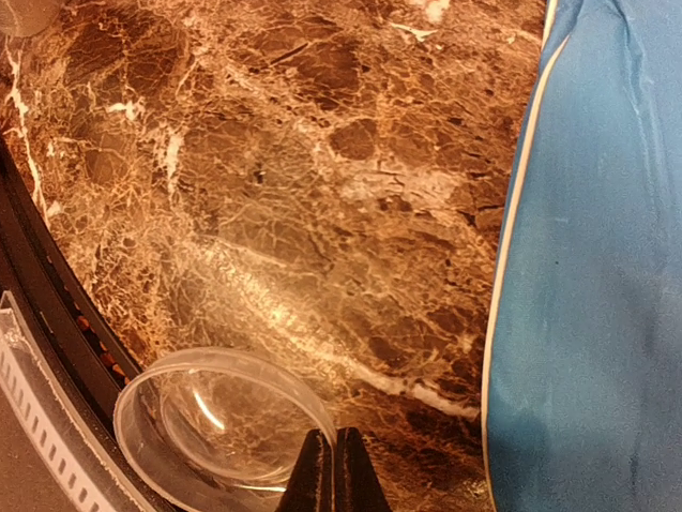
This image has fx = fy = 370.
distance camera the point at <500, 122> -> 11.2 cm
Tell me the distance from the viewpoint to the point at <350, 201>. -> 12.2 cm
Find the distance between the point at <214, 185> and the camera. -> 13.5 cm
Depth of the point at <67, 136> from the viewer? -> 16.3 cm
